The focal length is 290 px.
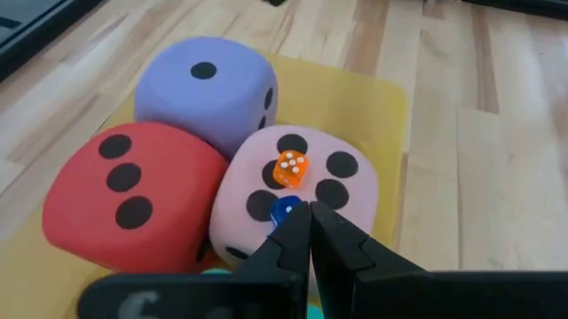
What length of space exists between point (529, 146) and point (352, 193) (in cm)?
23.7

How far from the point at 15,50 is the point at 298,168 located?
1.142ft

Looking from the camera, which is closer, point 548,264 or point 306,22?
point 548,264

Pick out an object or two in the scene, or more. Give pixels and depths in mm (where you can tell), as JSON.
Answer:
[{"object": "tiny orange die", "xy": [291, 168], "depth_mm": 137}, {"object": "tiny blue die", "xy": [284, 210]}]

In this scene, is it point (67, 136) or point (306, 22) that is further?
point (306, 22)

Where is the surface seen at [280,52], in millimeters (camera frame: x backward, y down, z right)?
(-329, -126, -6)

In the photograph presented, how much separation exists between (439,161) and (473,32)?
0.224 m

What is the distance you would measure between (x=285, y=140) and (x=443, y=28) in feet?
1.088

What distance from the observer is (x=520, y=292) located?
0.117 feet

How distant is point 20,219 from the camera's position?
21.3cm

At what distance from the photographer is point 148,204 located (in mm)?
138

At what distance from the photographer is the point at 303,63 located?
1.051 feet

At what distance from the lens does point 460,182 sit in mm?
248

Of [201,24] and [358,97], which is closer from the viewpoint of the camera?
[358,97]

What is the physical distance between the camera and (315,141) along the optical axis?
163mm

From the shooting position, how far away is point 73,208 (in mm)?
136

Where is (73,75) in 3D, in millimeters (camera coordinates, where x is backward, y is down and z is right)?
(-295, -90, -221)

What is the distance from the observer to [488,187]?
0.247 m
